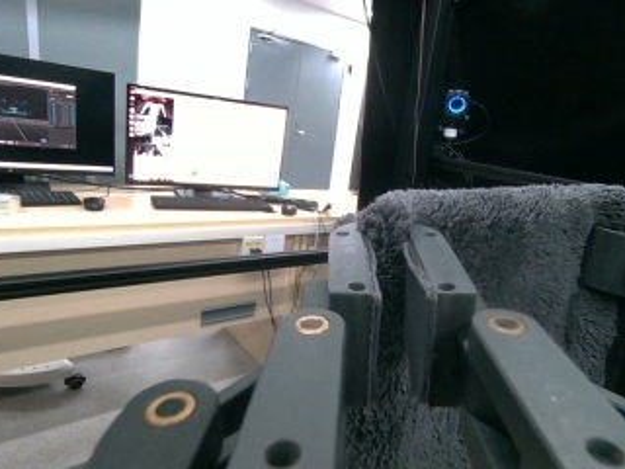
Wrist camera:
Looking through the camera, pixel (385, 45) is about 127.4 cm away.
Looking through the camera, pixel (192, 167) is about 168.6 cm away.
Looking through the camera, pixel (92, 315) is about 131.7 cm away.
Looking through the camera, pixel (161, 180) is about 164.6 cm away.
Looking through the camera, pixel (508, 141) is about 125.5 cm away.
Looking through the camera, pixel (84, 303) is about 129.8 cm away.
